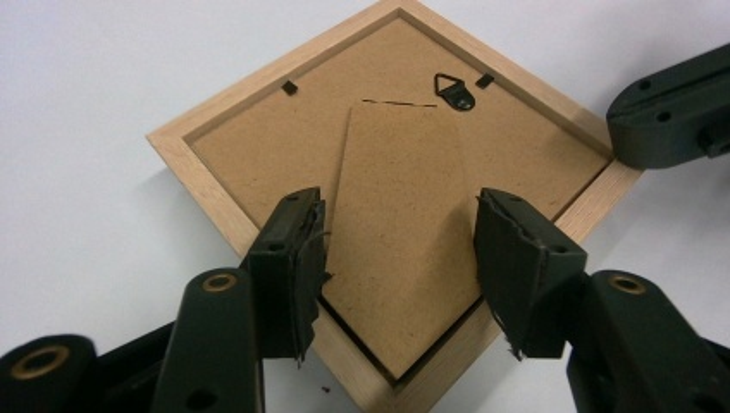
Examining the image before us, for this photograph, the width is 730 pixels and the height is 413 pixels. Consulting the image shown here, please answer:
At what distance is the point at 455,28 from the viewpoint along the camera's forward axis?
0.150 metres

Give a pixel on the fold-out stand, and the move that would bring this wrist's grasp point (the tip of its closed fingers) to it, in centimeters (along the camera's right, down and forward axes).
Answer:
(405, 214), offset (0.1, -0.6, -1.6)

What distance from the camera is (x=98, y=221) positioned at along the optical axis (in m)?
0.145

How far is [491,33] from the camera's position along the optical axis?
0.640 ft

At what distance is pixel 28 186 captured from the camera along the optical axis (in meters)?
0.152

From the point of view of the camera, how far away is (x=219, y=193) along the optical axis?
0.375 ft

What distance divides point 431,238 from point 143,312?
4.07 inches

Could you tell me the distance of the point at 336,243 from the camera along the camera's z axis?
9.3 centimetres

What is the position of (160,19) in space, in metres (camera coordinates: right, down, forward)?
(-0.111, -0.102, 0.201)

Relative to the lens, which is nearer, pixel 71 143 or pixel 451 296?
pixel 451 296

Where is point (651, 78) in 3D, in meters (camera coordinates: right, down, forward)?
(0.081, -0.036, 0.105)

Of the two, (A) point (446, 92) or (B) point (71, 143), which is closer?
(A) point (446, 92)

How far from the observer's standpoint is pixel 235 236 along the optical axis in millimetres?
107

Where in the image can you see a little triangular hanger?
(455, 88)

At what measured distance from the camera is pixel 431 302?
0.087 metres

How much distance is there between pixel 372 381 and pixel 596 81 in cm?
17.6

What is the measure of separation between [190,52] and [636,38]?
9.07 inches

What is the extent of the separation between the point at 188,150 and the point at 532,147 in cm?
11.5

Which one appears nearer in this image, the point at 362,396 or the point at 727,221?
the point at 362,396
